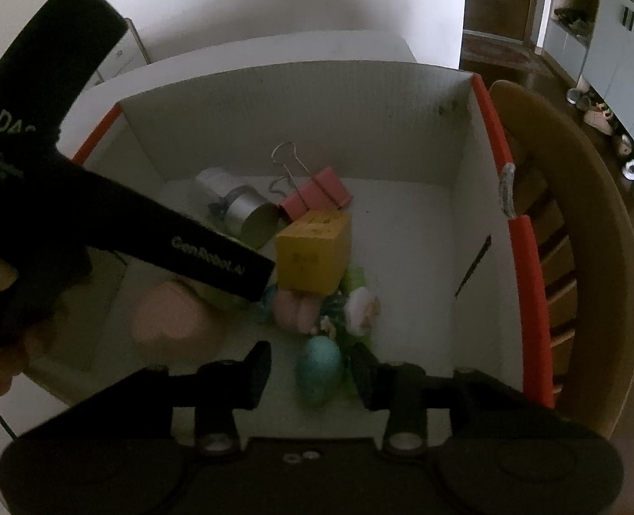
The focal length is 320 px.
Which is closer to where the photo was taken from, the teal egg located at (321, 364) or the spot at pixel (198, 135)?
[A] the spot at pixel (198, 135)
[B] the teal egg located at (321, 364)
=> [B] the teal egg located at (321, 364)
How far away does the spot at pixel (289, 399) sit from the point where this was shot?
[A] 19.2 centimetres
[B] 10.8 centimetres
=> [A] 19.2 centimetres
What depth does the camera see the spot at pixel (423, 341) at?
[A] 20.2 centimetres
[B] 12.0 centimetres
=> [A] 20.2 centimetres
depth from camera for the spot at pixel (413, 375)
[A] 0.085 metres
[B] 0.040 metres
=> [A] 0.085 metres
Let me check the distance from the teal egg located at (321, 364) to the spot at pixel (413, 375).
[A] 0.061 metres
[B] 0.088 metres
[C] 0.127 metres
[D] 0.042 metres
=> [B] 0.088 metres
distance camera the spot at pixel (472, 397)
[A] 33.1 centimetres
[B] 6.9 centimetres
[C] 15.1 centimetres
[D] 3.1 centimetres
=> [B] 6.9 centimetres
